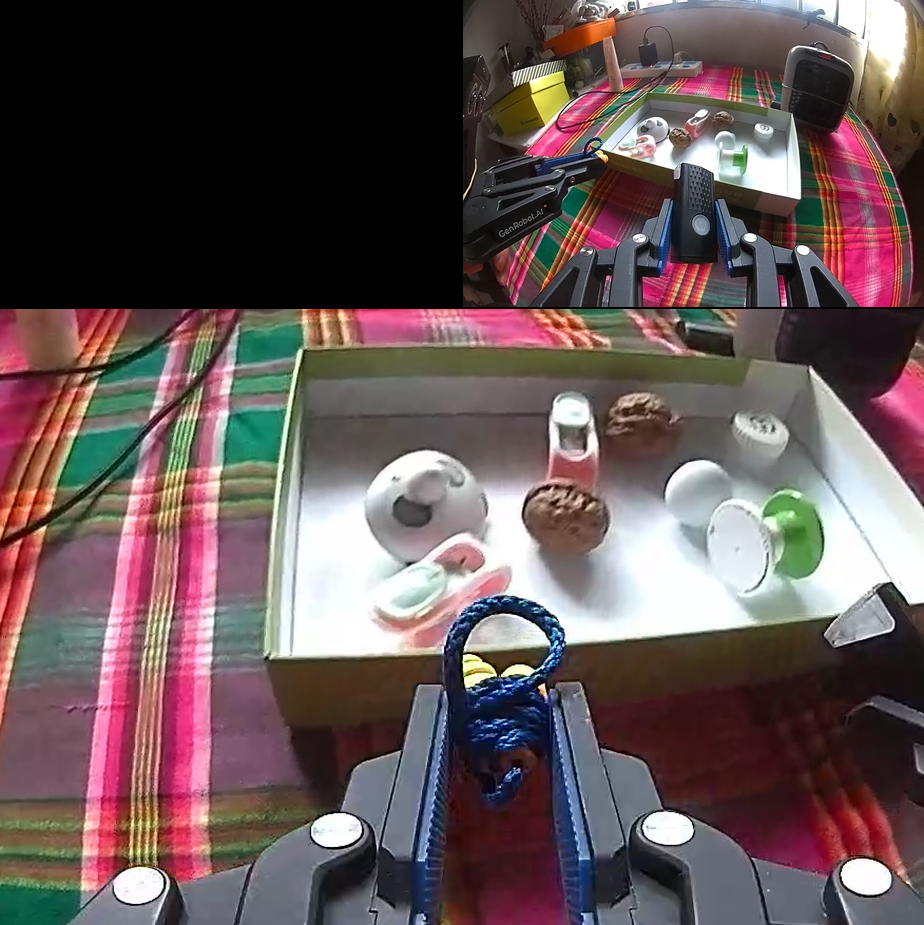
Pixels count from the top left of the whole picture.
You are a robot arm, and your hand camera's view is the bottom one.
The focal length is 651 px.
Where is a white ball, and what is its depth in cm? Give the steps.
Position in the image: (700, 491)
Edge pixels: (675, 518), (719, 464)
Size in pixels = sqrt((719 - 675)^2 + (518 - 464)^2) = 70 px
Actual size: about 2.6 cm
Distance = focal length * actual size / size in pixels = 651 * 2.6 / 70 = 24.2 cm
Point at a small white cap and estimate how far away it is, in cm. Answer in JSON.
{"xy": [759, 438], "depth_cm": 26.4}
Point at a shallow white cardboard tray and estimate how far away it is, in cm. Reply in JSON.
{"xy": [602, 653], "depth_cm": 16.4}
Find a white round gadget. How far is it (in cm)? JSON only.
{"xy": [424, 503], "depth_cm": 21.0}
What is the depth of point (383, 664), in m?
0.151
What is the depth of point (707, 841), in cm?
7.4
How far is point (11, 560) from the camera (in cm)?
19.6
